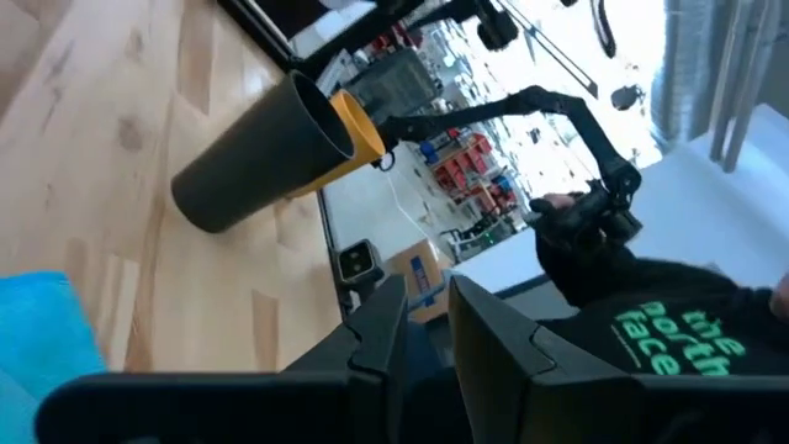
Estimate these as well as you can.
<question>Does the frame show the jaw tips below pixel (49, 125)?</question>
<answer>yes</answer>
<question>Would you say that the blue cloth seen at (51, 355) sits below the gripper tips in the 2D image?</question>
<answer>yes</answer>
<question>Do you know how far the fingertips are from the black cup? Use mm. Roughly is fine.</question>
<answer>207 millimeters</answer>
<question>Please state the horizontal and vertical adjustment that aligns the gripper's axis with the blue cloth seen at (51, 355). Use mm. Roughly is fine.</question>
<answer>167 millimeters left, then 61 millimeters down</answer>
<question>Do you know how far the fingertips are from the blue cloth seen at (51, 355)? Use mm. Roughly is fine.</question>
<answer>184 millimeters</answer>
